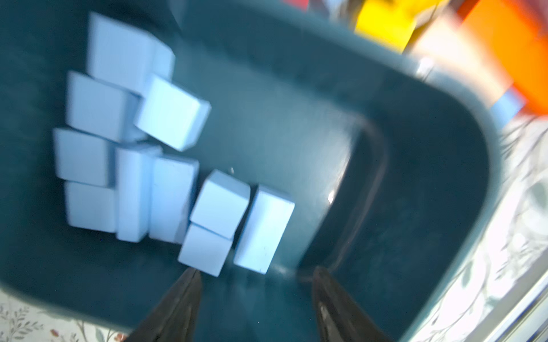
[request] Which way, rightward or leftward in the camera's view, must the blue block located at (84, 153) be slid to knock into the cube located at (223, 197)?
[reply] Rightward
[request] If objects are stored in an array ordered by image column, with index 0 at the left, which gets the last index: the blue block located at (84, 153) or the cube located at (223, 197)?
[reply] The cube
